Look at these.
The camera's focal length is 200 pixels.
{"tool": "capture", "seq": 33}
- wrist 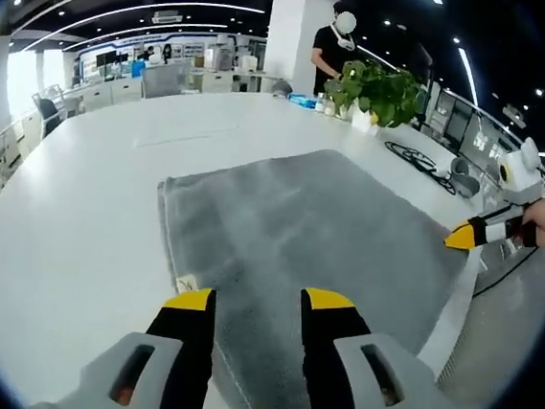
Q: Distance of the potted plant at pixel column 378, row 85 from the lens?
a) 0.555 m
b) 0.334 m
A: a
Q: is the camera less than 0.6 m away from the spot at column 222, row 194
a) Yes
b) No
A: a
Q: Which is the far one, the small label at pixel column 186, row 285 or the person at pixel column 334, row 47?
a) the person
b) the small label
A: a
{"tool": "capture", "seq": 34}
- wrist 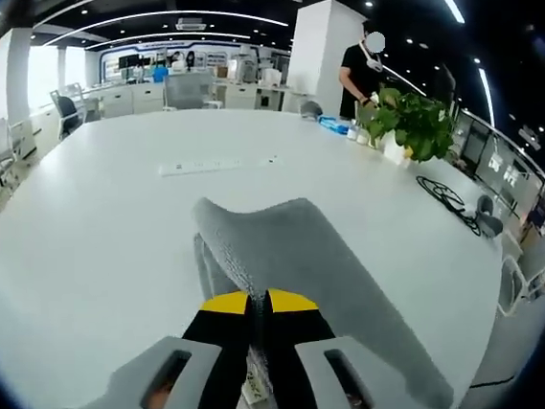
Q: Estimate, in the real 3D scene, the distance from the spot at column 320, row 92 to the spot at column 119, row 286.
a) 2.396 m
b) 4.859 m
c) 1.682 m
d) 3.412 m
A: d
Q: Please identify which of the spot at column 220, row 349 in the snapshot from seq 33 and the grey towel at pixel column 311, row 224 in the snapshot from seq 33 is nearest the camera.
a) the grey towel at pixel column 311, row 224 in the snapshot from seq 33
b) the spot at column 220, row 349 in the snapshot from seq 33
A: b
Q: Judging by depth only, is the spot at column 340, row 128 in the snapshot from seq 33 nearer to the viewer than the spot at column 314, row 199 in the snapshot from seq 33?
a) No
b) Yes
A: a
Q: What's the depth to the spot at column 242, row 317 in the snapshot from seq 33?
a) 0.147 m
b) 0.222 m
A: a
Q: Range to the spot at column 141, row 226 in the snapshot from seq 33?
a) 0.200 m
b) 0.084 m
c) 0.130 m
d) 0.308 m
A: a
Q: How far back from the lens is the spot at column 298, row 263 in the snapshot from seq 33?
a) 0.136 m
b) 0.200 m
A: b
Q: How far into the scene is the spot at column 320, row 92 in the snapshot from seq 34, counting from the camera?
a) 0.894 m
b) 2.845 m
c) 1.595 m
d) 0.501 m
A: b
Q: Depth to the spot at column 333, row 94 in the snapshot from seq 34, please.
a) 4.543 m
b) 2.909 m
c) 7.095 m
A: b
